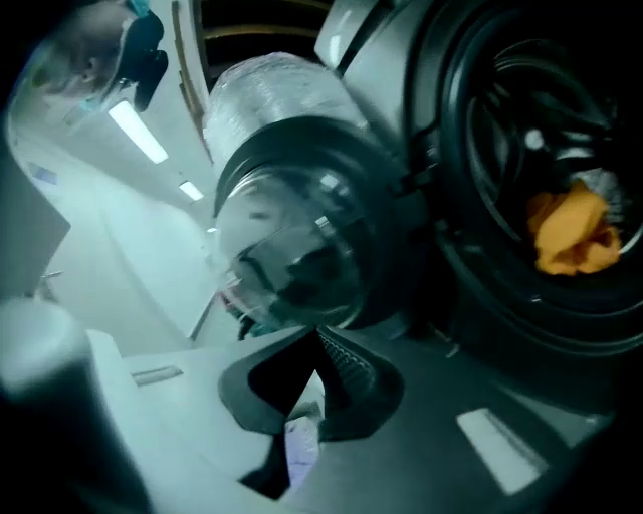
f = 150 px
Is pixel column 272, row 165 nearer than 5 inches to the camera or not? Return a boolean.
False

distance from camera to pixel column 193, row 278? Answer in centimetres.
Approximately 194.7 centimetres.

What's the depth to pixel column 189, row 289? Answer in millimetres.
Approximately 1684 millimetres.

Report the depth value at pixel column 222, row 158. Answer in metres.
Approximately 0.436 metres.

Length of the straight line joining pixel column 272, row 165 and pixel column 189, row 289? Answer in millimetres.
Approximately 2342 millimetres.

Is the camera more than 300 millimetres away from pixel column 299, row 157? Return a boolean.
False

